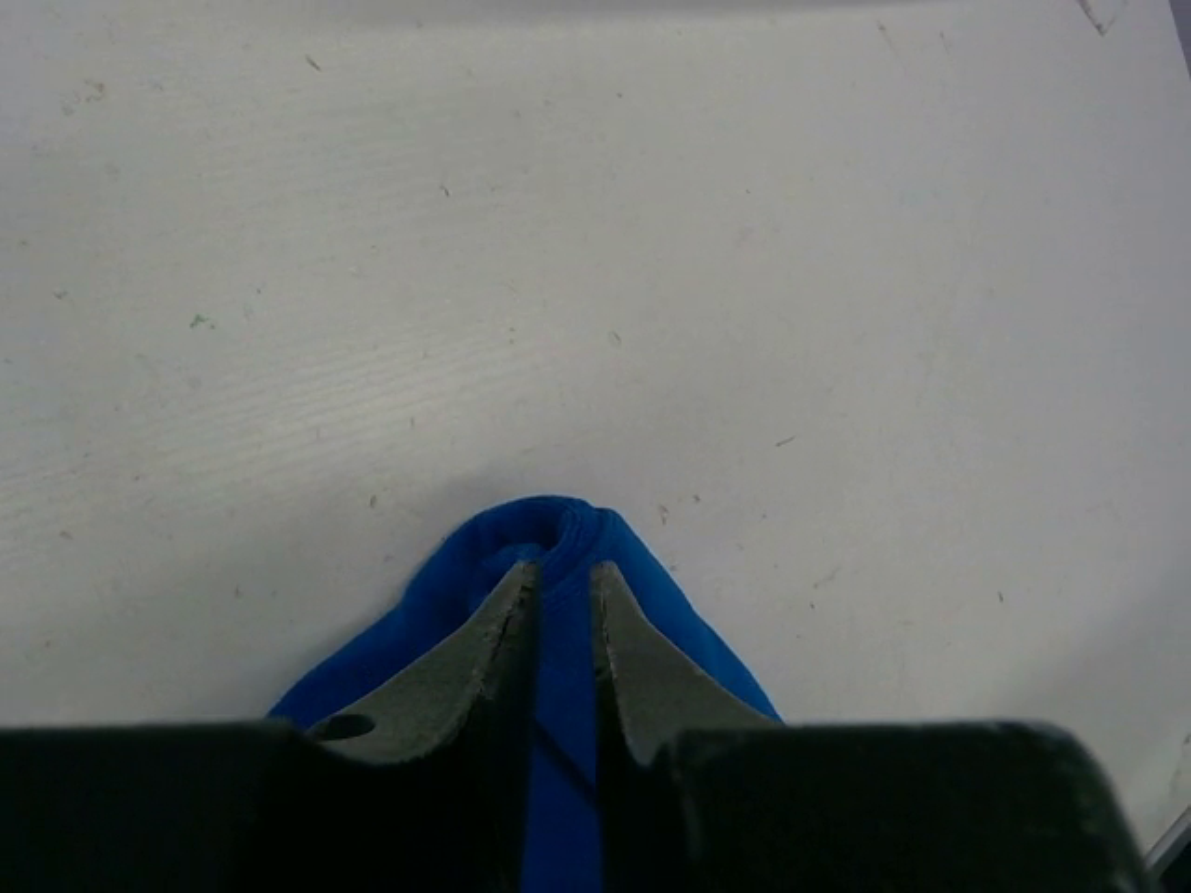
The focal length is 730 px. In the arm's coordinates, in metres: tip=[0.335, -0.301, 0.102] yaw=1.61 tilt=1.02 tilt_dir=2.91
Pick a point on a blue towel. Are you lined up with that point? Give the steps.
Blue towel: pixel (564, 534)
Going straight down, the gripper lands at: (469, 560)
Gap right in the picture ~ 0.026 m
Gap up in the picture ~ 0.008 m
Picture right, in the arm's axes = (cos(yaw), sin(yaw)) = (cos(1.61), sin(1.61)) = (-0.039, 0.999)
Picture up, in the arm's axes = (-sin(yaw), cos(yaw)) = (-0.999, -0.039)
Move = gap right * picture right + gap up * picture up = 0.026 * (-0.039, 0.999) + 0.008 * (-0.999, -0.039) = (-0.009, 0.026) m
Target = tip + move = (0.335, -0.301) + (-0.009, 0.026) = (0.326, -0.275) m
Length of the move = sqrt((-0.009)**2 + 0.026**2) = 0.028 m
Lined up (within 0.02 m)? 0.028 >= 0.02, so no
